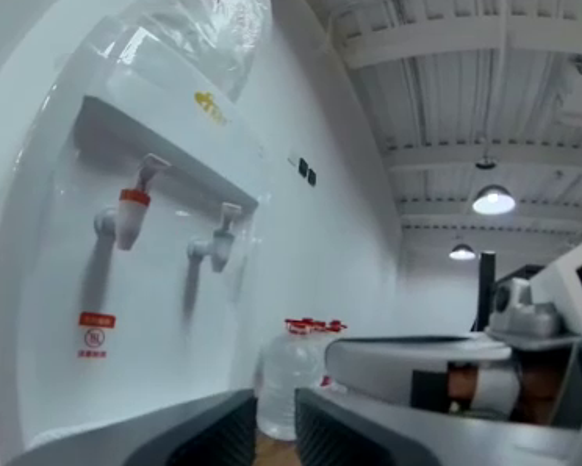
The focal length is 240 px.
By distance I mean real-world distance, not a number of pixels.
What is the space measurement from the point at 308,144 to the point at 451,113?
93.71 inches

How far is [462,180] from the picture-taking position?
145.60 inches

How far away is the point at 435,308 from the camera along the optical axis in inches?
163.62

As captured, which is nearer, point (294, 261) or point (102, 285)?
point (102, 285)

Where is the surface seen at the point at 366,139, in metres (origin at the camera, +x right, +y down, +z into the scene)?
(0.904, -1.112, 2.768)

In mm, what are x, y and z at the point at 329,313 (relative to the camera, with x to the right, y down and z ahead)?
(292, 583, 1659)

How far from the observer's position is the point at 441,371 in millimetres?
80

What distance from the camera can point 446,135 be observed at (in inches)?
117.07

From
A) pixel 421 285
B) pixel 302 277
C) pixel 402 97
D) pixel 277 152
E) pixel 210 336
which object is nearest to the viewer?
pixel 210 336

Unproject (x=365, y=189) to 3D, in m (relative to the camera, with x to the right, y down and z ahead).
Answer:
(0.806, -0.475, 2.577)

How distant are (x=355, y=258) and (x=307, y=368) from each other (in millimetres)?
1502

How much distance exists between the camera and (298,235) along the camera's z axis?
4.297 feet

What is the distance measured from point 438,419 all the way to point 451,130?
380.5 cm

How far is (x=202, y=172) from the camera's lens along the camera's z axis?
0.251 m

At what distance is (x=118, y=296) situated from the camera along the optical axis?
17.7 cm

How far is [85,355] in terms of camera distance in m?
0.139

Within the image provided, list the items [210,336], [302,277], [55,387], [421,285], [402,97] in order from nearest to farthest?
[55,387], [210,336], [302,277], [402,97], [421,285]

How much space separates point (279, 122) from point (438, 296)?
4.615m

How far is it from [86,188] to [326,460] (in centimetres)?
24.7

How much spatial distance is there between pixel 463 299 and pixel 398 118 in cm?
356.1

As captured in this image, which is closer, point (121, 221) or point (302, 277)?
point (121, 221)

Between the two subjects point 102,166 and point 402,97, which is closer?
point 102,166

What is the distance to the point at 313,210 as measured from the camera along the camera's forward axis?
148.8cm
